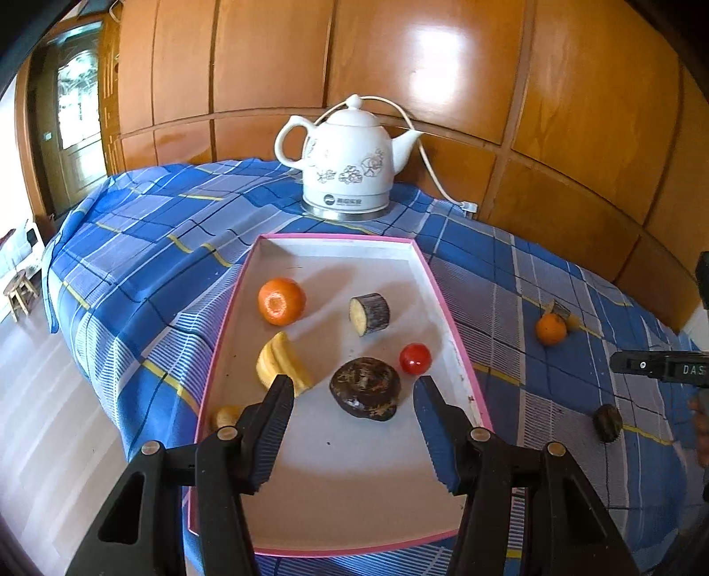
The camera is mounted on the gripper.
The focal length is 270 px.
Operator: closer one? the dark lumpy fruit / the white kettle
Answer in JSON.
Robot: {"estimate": "dark lumpy fruit"}
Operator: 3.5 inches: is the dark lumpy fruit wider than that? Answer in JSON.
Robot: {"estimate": false}
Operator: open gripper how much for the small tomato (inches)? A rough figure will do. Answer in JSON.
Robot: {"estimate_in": 1}
